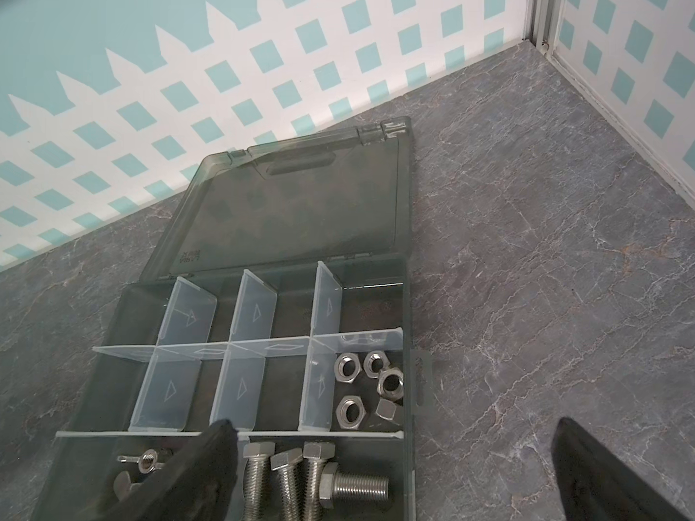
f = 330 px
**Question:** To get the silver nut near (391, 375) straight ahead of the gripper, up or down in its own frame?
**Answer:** Down.

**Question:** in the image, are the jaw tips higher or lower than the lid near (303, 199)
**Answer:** Lower.

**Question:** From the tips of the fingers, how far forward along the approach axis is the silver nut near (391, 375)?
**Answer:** About 13.9 centimeters.

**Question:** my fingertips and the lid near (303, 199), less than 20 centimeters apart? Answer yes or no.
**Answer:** No.

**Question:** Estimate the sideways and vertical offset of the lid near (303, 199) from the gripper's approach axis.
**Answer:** Left by 10.7 centimeters; down by 3.5 centimeters.

